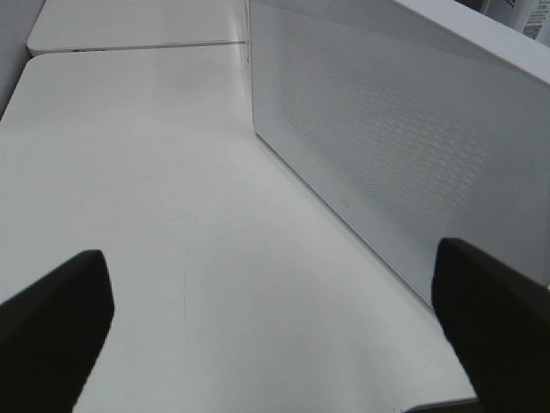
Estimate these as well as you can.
- the surface at x=375, y=195 distance from viewpoint: 39.2 cm
- distance camera to the surface at x=161, y=370: 36.1 cm
- the surface at x=139, y=392 distance to camera: 35.0 cm
- the surface at x=412, y=132 or the surface at x=547, y=190 in front: the surface at x=547, y=190
- foreground pick, the surface at x=381, y=120 vs the surface at x=92, y=287: the surface at x=92, y=287
- the surface at x=381, y=120 to the surface at x=547, y=190 straight line: 13.1 cm
